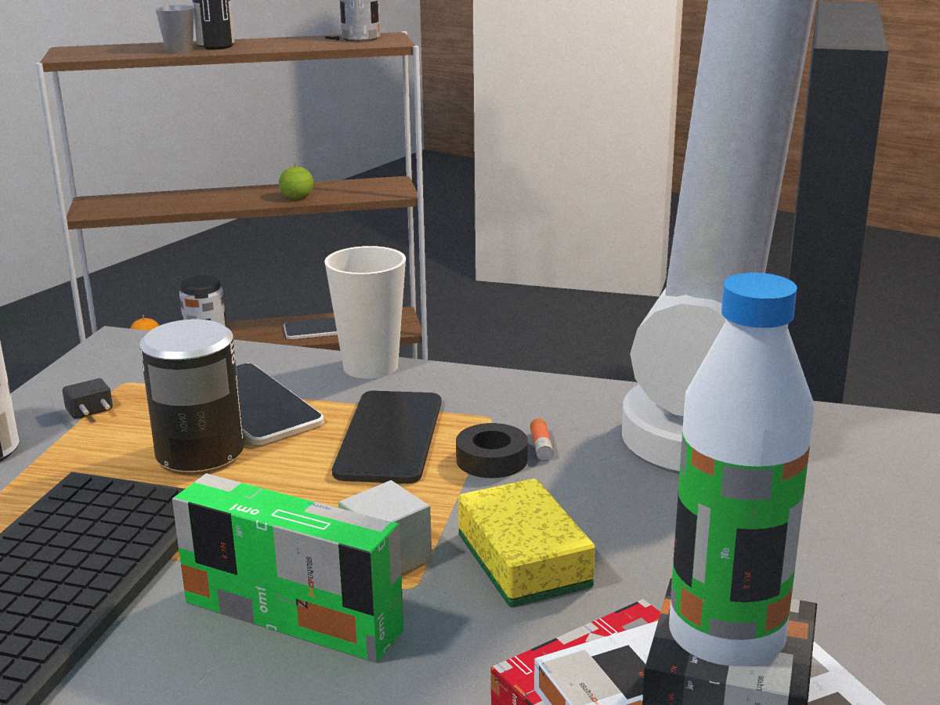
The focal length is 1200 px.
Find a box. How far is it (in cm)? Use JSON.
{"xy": [291, 565], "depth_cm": 76.3}
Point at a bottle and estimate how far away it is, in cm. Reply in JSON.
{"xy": [742, 480], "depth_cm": 50.9}
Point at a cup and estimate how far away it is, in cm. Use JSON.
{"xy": [367, 308], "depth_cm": 110.6}
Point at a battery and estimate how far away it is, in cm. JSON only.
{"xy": [541, 439], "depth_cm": 100.1}
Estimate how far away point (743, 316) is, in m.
0.494
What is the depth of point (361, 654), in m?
0.766
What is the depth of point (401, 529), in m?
0.836
